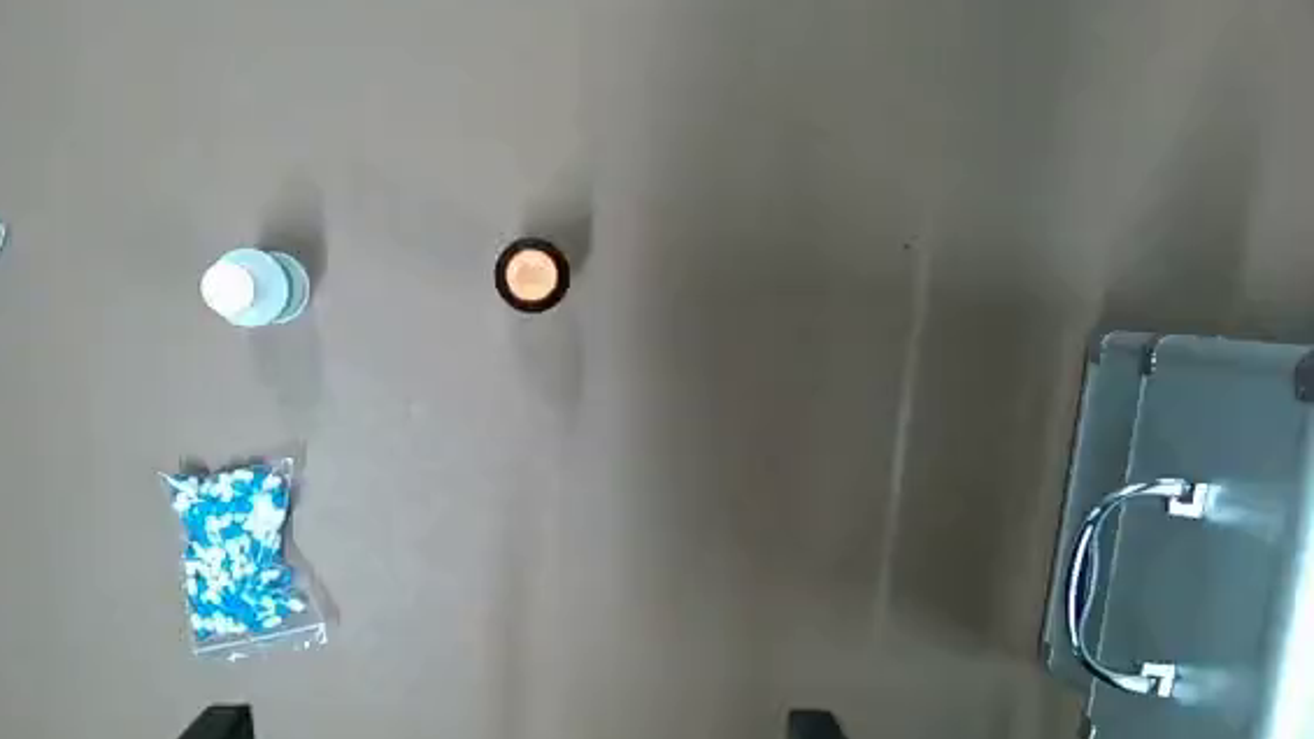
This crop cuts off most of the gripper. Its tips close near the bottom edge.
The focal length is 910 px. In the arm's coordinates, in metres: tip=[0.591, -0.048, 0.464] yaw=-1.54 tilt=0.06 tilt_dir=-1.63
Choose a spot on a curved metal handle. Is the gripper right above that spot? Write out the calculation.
Curved metal handle: pixel (1152, 679)
Going straight down, the gripper lands at: (529, 415)
Error right in the picture ≈ 0.317 m
Error up in the picture ≈ -0.119 m
Picture right, in the arm's axes = (cos(yaw), sin(yaw)) = (cos(-1.54), sin(-1.54)) = (0.031, -1.000)
Picture up, in the arm's axes = (-sin(yaw), cos(yaw)) = (1.000, 0.031)
Move = error right * picture right + error up * picture up = 0.317 * (0.031, -1.000) + (-0.119) * (1.000, 0.031) = (-0.109, -0.321) m
Target = tip + move = (0.591, -0.048) + (-0.109, -0.321) = (0.482, -0.369) m
Length of the move = sqrt((-0.109)^2 + (-0.321)^2) = 0.339 m
Lined up (within 0.02 m)? 0.339 >= 0.02, so no
